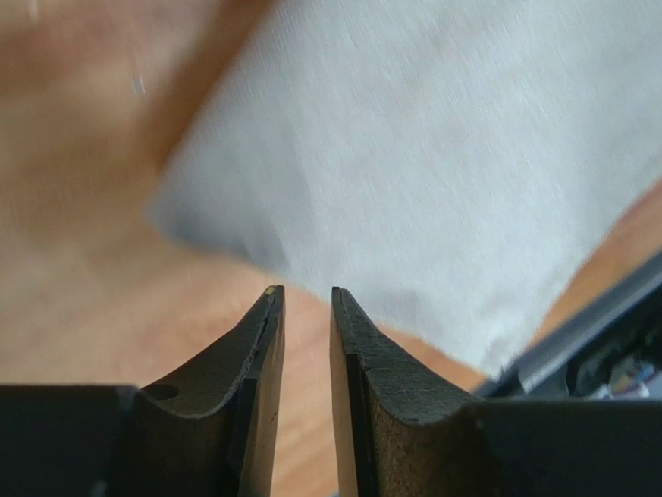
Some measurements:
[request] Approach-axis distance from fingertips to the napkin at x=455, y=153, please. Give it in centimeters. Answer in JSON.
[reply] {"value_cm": 7.3}
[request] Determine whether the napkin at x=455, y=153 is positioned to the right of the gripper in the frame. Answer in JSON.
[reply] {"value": true}
